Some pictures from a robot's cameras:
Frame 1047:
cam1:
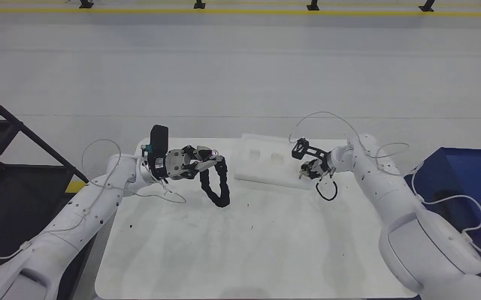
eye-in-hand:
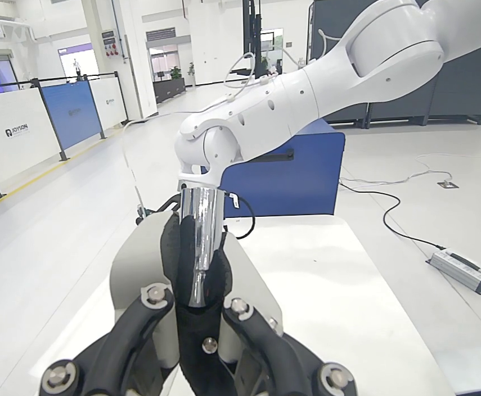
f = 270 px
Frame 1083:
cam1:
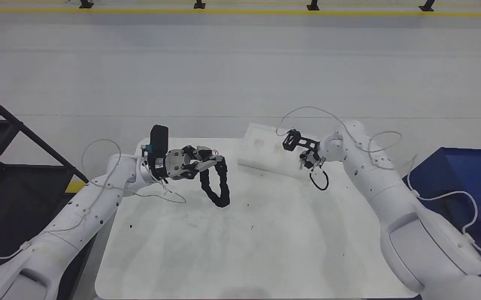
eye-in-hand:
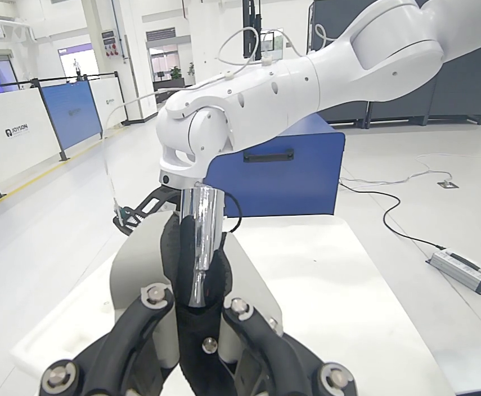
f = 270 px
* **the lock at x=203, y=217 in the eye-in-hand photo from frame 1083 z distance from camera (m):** 0.11
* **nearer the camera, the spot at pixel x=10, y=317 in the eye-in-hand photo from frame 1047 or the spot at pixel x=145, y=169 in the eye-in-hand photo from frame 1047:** spot at pixel x=10, y=317 in the eye-in-hand photo from frame 1047
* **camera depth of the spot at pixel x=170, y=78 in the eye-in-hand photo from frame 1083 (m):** 7.76
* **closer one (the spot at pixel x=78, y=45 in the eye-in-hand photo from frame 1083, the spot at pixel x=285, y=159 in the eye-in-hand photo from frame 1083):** spot at pixel x=285, y=159 in the eye-in-hand photo from frame 1083
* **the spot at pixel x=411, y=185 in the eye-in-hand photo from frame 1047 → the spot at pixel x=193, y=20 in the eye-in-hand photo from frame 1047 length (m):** 7.31
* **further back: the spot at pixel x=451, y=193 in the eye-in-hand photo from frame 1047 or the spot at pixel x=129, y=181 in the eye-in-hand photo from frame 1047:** spot at pixel x=129, y=181 in the eye-in-hand photo from frame 1047
